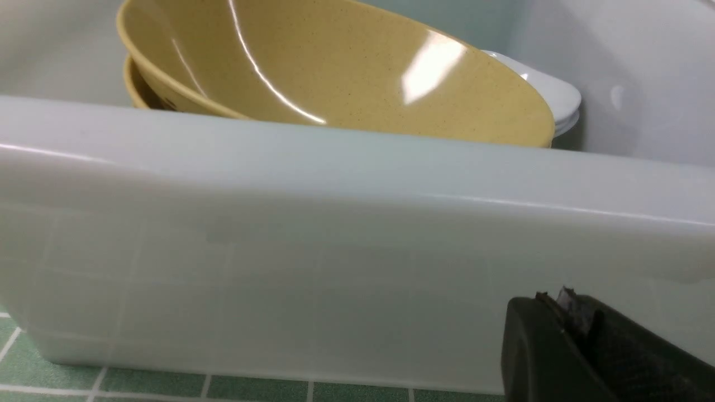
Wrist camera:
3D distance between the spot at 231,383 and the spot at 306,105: 19 cm
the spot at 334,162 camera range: 13 cm
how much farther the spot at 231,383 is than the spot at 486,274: 9 cm
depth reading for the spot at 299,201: 12 cm
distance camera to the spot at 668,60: 33 cm
